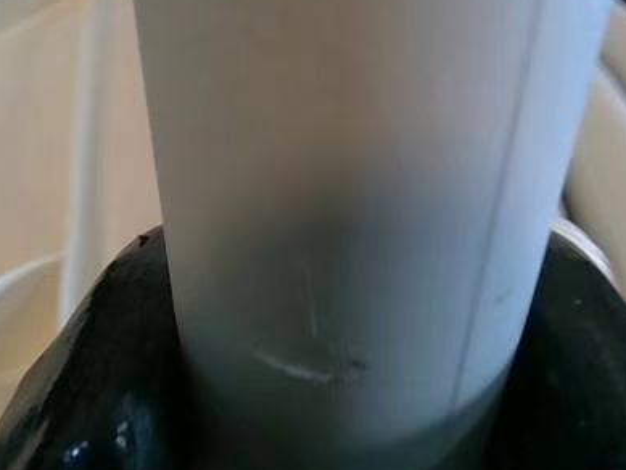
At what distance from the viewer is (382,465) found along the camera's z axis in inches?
2.50

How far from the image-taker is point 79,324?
6.7cm

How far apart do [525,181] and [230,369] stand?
31mm

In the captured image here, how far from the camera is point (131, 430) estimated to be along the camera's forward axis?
0.188 feet

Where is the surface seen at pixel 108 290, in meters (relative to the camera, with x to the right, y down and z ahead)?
(-0.022, 0.006, 0.069)

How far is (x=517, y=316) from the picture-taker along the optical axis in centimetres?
6.2

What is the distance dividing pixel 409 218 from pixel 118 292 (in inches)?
1.31

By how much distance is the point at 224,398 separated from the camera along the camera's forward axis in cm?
6.3

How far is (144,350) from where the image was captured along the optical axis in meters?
0.062

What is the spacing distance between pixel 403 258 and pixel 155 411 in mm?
27

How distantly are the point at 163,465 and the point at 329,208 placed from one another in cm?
3.1

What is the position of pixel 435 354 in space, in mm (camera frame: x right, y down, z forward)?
(11, 10, 58)

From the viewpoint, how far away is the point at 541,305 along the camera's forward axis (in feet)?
0.215

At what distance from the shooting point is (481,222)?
0.054 m

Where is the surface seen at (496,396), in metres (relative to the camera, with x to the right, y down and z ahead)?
(0.018, 0.016, 0.066)

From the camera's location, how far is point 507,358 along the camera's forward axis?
6.4 cm
